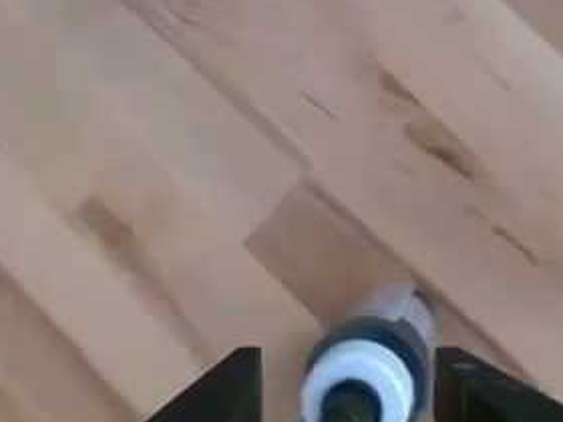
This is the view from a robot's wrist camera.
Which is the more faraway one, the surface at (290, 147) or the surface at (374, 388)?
surface at (290, 147)
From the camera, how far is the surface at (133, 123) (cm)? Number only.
27.3
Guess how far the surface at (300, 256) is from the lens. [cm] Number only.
25.6
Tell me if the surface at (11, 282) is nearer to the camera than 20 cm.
No
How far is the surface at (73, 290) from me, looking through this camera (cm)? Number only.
28.3
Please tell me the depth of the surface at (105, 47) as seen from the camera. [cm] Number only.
27.5
